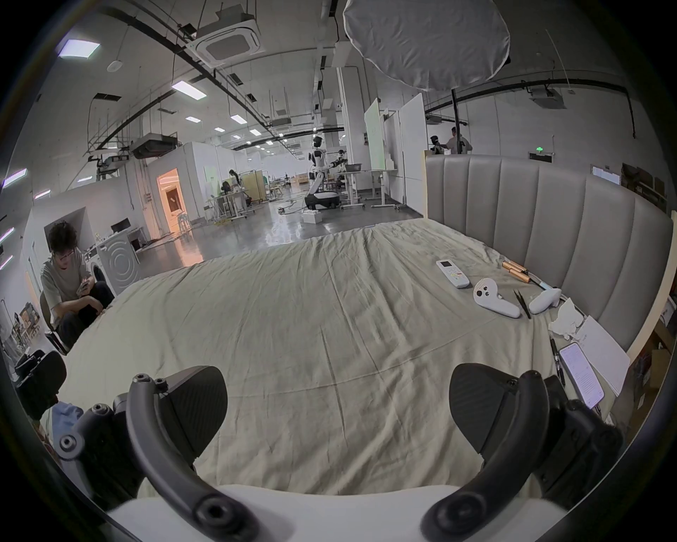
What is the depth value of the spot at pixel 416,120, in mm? It's 2067 mm away.
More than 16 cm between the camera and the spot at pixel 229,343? Yes.
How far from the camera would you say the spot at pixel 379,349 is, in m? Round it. The spot at pixel 379,349 sits about 0.35 m away.
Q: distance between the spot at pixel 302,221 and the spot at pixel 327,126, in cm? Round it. Around 485 cm, point to point.
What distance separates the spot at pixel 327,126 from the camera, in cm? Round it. Its depth is about 590 cm.
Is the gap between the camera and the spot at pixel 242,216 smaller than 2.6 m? No.
